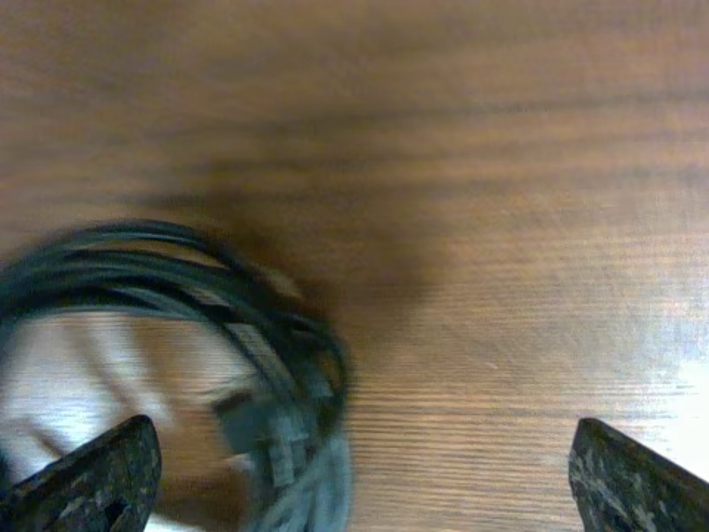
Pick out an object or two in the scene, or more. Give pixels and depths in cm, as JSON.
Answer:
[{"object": "blurred coil", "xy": [121, 340], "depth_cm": 18.5}]

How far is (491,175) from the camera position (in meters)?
0.143

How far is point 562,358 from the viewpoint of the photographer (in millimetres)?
145

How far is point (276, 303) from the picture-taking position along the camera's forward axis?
6.43 inches

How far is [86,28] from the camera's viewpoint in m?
0.171

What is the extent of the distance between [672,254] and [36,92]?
22.3 centimetres

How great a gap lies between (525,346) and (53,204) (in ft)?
0.586

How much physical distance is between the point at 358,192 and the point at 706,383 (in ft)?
0.386

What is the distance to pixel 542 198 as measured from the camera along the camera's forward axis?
0.140m

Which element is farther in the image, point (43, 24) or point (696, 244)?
point (43, 24)

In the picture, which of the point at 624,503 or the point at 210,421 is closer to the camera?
the point at 624,503

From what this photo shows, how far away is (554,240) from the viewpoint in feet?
0.461

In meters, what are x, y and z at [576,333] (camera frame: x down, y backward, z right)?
(0.020, -0.143, 0.067)

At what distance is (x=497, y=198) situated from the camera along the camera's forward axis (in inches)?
5.63

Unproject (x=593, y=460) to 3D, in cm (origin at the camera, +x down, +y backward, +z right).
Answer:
(3.5, -8.5, 4.3)

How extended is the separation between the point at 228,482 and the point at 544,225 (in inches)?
5.75

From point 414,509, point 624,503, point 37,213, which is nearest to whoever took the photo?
point 624,503

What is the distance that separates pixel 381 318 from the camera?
15.8cm
